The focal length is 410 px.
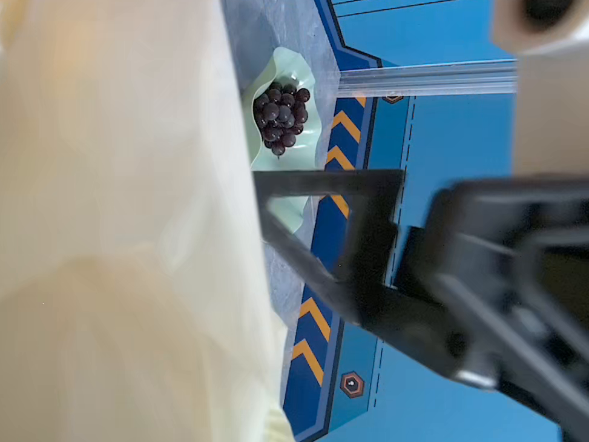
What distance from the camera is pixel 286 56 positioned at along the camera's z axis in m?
0.541

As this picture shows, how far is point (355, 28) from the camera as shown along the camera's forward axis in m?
0.804

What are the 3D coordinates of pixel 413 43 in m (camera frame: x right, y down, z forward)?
(0.213, -0.317, 0.832)

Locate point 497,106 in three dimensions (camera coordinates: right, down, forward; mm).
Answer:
(387, -217, 919)

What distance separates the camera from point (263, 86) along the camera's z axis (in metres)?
0.510

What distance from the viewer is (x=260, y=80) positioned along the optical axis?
1.683 feet

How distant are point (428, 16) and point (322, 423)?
0.736m

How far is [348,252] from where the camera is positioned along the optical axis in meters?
0.183

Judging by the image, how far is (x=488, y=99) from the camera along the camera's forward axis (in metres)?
0.920

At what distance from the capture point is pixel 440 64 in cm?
88.4

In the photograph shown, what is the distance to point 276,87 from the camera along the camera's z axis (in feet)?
1.718

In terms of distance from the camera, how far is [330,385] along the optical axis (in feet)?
2.870

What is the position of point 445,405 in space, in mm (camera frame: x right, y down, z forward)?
(255, 307, 821)
